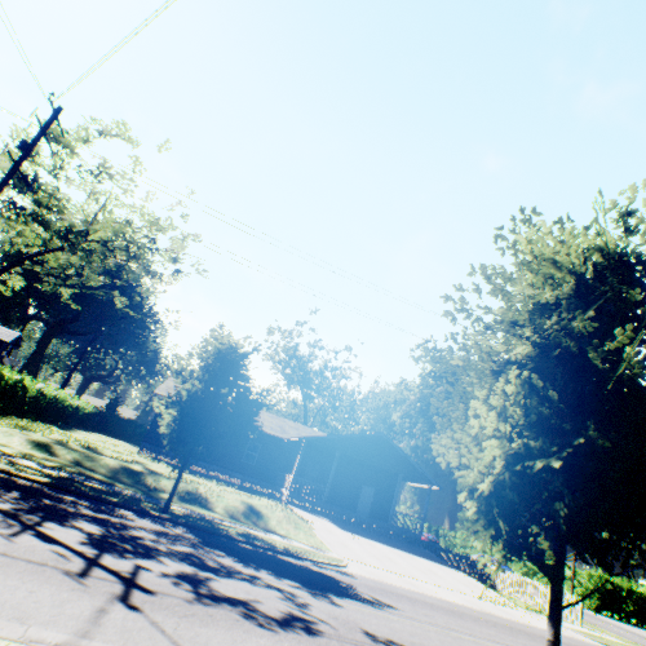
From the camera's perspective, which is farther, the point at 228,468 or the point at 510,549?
the point at 228,468

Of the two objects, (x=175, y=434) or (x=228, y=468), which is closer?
(x=175, y=434)

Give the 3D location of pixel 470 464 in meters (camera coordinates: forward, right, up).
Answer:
(5.47, 2.00, -1.93)

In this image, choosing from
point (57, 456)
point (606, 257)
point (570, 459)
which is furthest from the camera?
point (57, 456)

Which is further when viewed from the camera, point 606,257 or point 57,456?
point 57,456

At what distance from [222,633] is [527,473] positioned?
175 inches

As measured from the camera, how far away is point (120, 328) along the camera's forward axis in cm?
7447

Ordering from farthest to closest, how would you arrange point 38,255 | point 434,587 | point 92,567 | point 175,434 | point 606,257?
point 38,255 > point 434,587 > point 175,434 > point 92,567 > point 606,257

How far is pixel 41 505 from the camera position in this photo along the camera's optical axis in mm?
9191

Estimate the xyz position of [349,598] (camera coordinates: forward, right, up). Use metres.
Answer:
(9.75, 0.65, -6.69)

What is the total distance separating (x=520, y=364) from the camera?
18.2 feet

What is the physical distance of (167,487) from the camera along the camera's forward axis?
18622 mm

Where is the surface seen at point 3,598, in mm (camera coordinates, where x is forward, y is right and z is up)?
(4471, -3463, -3010)

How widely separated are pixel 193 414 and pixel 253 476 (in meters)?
19.2

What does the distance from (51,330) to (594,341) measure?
83.9 meters

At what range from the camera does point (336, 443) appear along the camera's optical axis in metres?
28.5

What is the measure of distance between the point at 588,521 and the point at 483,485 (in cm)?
127

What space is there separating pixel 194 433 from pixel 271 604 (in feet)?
24.0

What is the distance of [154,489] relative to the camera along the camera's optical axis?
1796cm

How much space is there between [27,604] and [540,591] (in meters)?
25.5

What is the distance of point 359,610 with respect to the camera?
8.98m

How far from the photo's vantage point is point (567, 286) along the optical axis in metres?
5.71

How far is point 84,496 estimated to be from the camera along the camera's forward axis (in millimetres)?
11857
